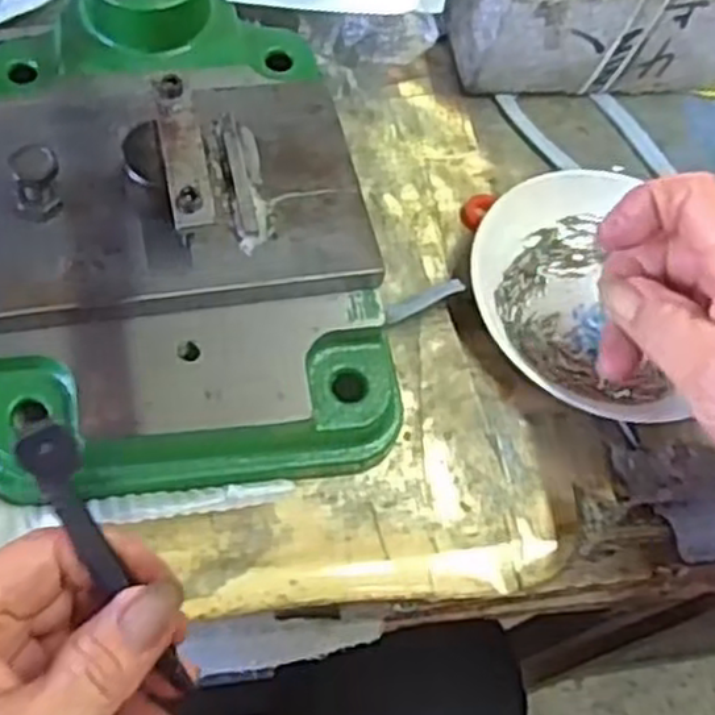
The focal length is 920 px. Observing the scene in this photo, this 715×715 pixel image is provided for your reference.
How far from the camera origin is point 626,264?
1.173ft

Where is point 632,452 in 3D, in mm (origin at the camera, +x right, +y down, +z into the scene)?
(105, 36, 388)

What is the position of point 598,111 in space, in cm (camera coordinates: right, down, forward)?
(11.8, -12.6, 47.8)

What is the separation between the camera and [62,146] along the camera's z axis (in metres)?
0.345

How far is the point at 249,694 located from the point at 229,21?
34.4cm

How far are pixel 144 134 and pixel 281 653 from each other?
0.643 feet

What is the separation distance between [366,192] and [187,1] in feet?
0.396

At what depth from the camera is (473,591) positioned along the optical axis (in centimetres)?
35.0

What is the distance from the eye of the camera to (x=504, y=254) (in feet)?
1.373

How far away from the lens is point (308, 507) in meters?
0.356

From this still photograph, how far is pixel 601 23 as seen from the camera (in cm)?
43.4

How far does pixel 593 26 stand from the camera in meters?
0.435

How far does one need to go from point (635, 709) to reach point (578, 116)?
0.608 meters

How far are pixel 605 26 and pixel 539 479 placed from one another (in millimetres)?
213

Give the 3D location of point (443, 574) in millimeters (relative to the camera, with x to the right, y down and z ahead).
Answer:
(28, 77, 350)

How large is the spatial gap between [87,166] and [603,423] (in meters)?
0.230

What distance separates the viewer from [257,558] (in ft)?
1.108

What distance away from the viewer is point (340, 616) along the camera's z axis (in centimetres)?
35.0
